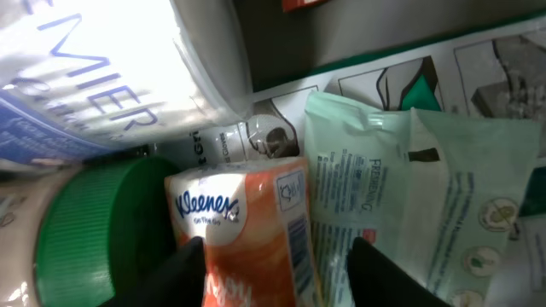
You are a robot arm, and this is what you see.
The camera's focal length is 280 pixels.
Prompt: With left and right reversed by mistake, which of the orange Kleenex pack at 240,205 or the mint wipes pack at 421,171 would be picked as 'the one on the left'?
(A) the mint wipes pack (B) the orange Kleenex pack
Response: (A) the mint wipes pack

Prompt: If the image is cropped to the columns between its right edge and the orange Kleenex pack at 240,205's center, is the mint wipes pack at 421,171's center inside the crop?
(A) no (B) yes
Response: (B) yes

